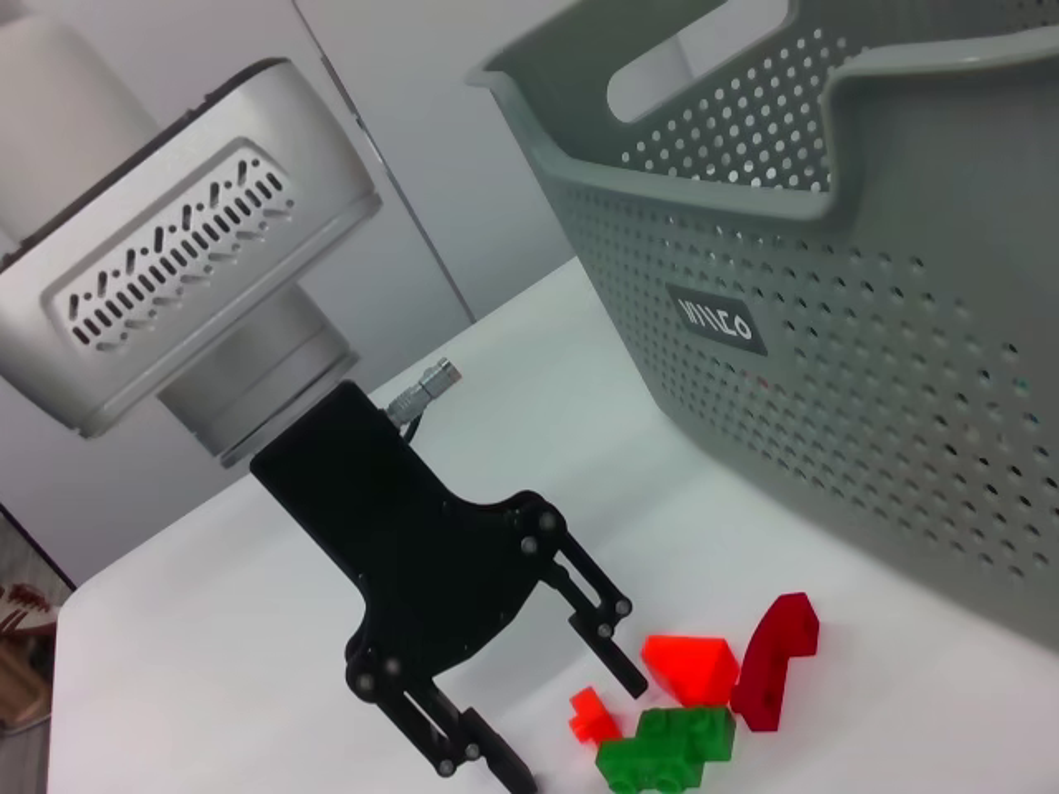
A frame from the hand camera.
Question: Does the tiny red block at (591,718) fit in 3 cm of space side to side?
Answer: yes

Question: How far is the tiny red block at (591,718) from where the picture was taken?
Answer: 14.1 in

